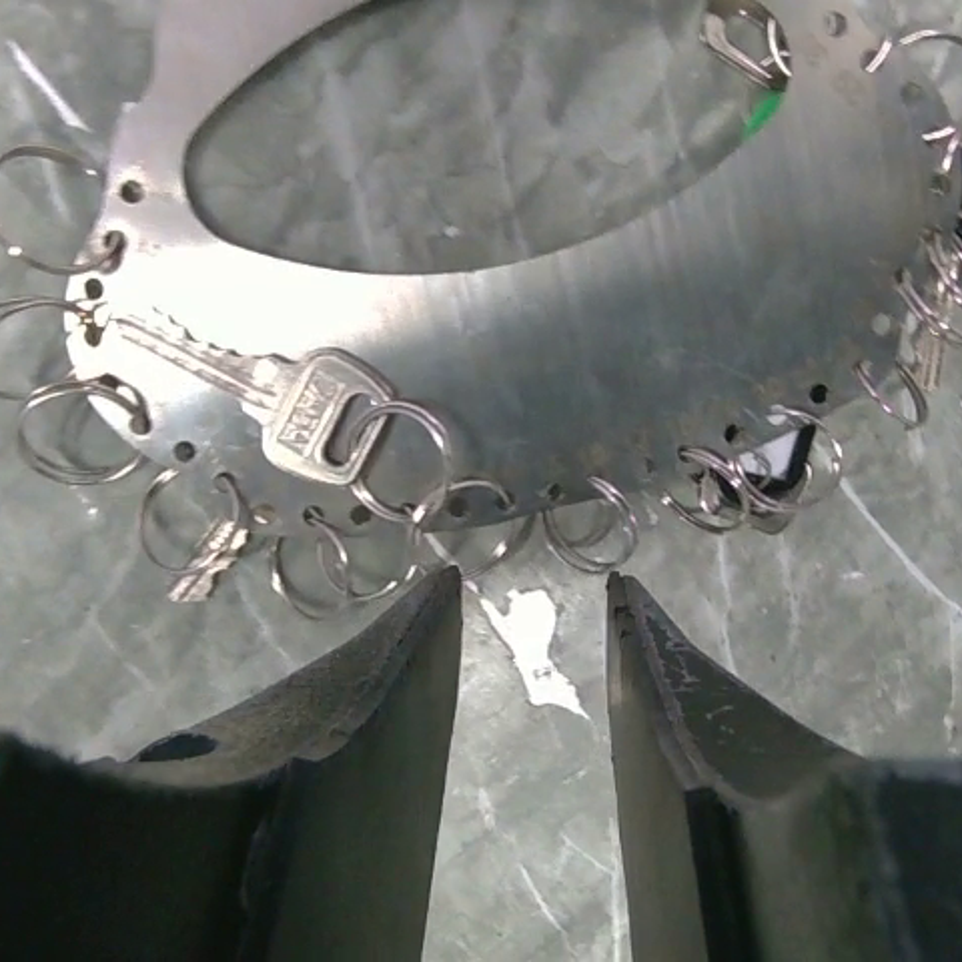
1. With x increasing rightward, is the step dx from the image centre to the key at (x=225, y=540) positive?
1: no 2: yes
1
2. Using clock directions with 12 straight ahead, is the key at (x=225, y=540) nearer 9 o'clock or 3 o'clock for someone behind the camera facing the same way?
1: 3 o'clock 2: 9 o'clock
2
